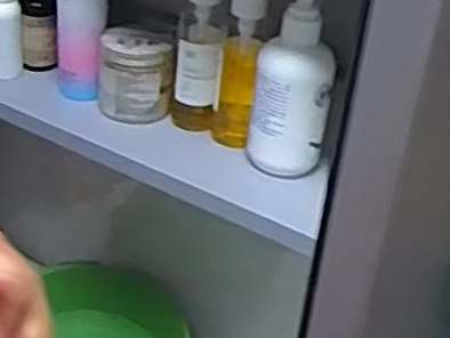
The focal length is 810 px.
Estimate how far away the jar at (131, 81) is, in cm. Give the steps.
Endpoints: (135, 25), (135, 125)
Actual size ≈ 8.6 cm
Size in pixels = 125 − 25 = 100 px
Distance from the camera = focal length × actual size ÷ size in pixels = 810 × 8.6 ÷ 100 = 69.7 cm
